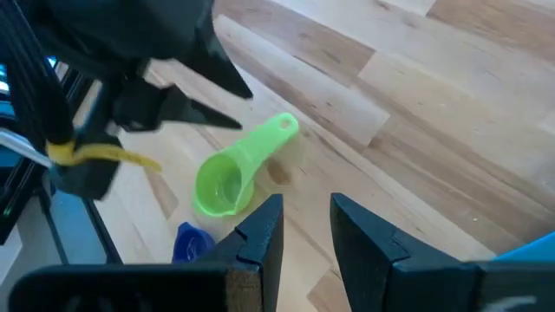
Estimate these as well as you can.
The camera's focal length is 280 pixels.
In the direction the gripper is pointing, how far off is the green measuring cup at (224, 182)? 0.175 m
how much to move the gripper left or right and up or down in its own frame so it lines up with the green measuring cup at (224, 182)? 0.074 m left and 0.075 m down
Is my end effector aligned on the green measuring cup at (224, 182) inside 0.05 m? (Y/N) N
